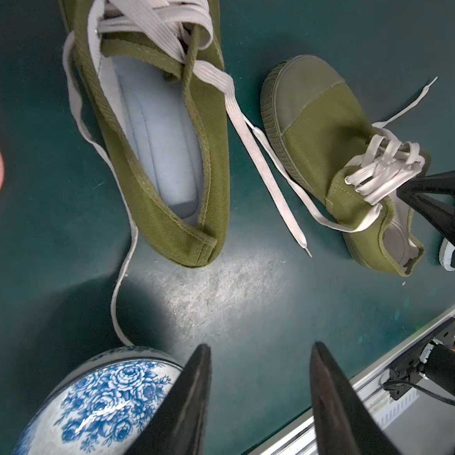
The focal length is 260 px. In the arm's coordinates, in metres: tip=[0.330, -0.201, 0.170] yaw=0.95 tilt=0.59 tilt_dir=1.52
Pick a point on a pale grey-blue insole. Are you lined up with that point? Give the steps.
Pale grey-blue insole: at (161, 131)
Spot straight below the gripper: (187, 270)
Error right in the picture ≈ -0.007 m
Error up in the picture ≈ 0.093 m
Picture right, in the arm's axes = (cos(yaw), sin(yaw)) = (cos(0.95), sin(0.95)) = (0.582, 0.813)
Picture up, in the arm's axes = (-sin(yaw), cos(yaw)) = (-0.813, 0.582)
Move = error right × picture right + error up × picture up = -0.007 × (0.582, 0.813) + 0.093 × (-0.813, 0.582) = (-0.080, 0.048) m
Target = tip + move = (0.330, -0.201) + (-0.080, 0.048) = (0.250, -0.153) m
Distance to move = √((-0.080)² + 0.048²) = 0.093 m
Lined up (within 0.02 m)? 0.093 ≥ 0.02, so no
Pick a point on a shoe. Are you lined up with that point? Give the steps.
Shoe: at (339, 156)
Spot straight below the gripper: (187, 270)
Error right in the picture ≈ 0.149 m
Error up in the picture ≈ 0.079 m
Picture right, in the arm's axes = (cos(yaw), sin(yaw)) = (cos(0.95), sin(0.95)) = (0.582, 0.813)
Picture up, in the arm's axes = (-sin(yaw), cos(yaw)) = (-0.813, 0.582)
Move = error right × picture right + error up × picture up = 0.149 × (0.582, 0.813) + 0.079 × (-0.813, 0.582) = (0.022, 0.167) m
Target = tip + move = (0.330, -0.201) + (0.022, 0.167) = (0.352, -0.034) m
Distance to move = √(0.022² + 0.167²) = 0.168 m
Lined up (within 0.02 m)? 0.168 ≥ 0.02, so no
